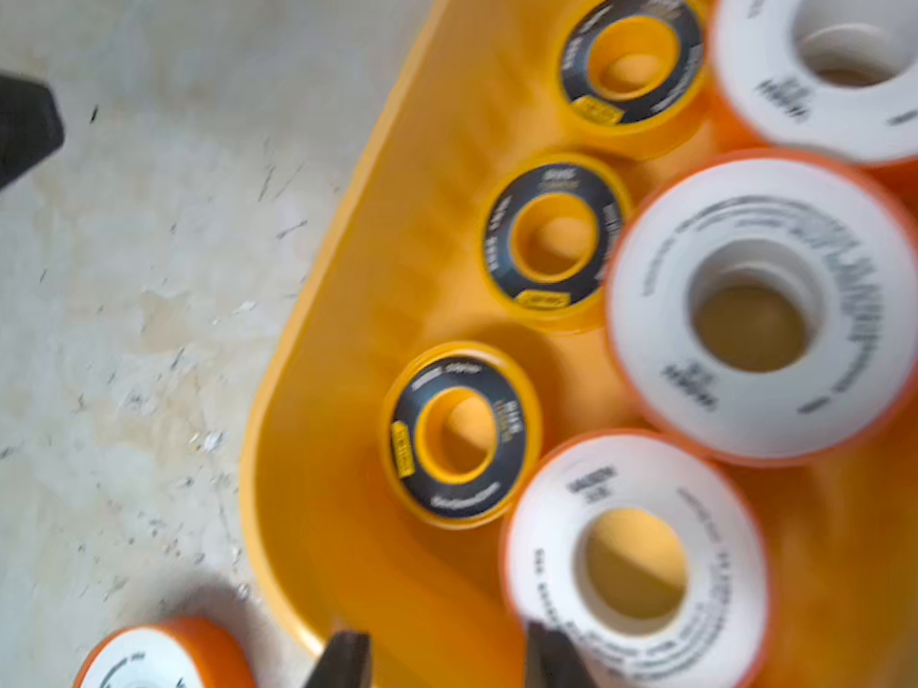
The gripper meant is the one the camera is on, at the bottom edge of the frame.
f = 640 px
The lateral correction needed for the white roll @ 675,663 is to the right.
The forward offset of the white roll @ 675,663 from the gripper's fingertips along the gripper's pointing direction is 3.6 cm.
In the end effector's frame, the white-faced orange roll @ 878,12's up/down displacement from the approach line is 7.7 cm up.
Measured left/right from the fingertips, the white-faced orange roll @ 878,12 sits 11.6 cm right.
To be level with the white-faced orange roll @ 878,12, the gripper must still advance 11.7 cm.
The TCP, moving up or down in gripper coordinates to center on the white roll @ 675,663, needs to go 4.8 cm down.
